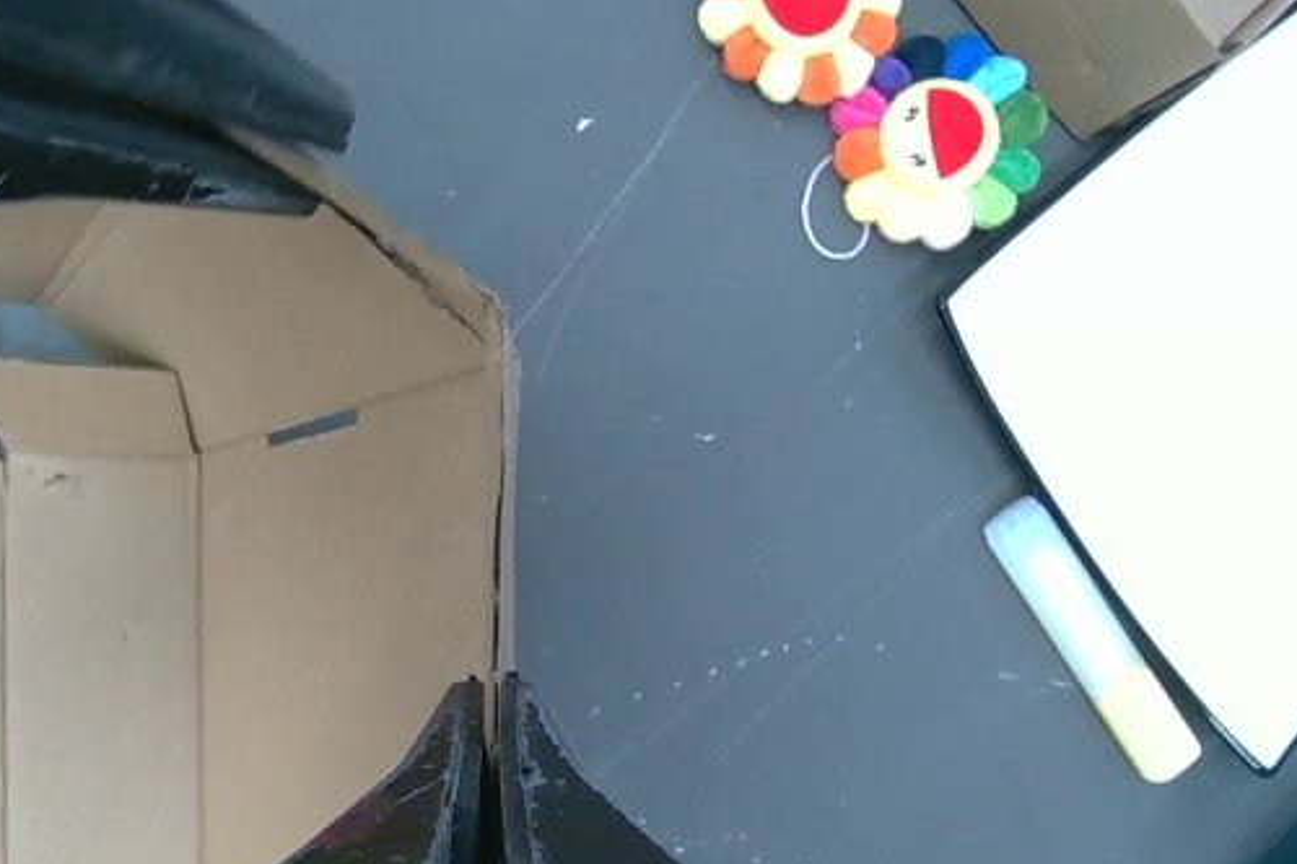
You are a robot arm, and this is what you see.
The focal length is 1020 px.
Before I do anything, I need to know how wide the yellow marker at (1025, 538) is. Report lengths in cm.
2.3 cm
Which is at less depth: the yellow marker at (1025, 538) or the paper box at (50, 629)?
the paper box
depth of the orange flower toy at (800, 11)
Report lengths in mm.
335 mm
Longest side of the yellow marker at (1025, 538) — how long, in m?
0.116 m
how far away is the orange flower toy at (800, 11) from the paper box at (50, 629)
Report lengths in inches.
12.3 in
